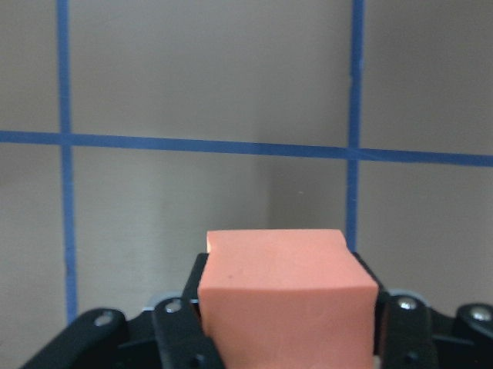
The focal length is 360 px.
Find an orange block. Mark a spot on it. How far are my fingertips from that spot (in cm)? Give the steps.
Where the fingertips would meet: pixel (278, 270), depth ~ 15.9 cm
Orange block: pixel (286, 296), depth ~ 12.0 cm
Forward = object depth - fingertip depth = 12.0 - 15.9 = -3.9 cm
Right of the fingertips ~ 0.0 cm
Down from the fingertips ~ -0.1 cm
Total distance = sqrt(forward**2 + right**2 + down**2) = sqrt((-3.9)**2 + 0.0**2 + (-0.1)**2) = 3.9 cm
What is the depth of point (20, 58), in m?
0.29
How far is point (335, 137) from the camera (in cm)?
29.5
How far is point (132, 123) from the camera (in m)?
0.29
